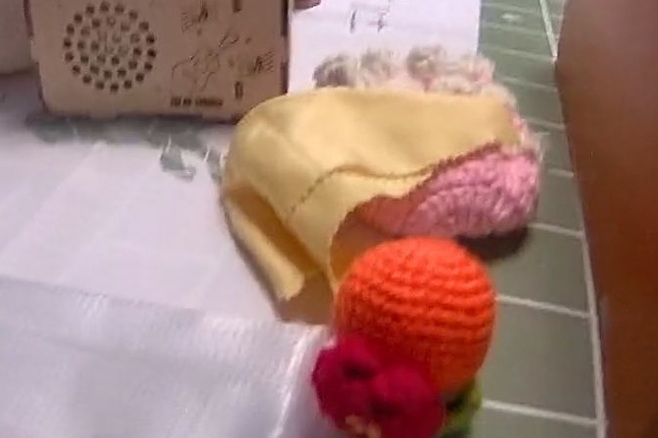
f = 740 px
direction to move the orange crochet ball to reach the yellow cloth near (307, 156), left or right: left
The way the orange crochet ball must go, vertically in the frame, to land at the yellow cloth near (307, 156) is up.
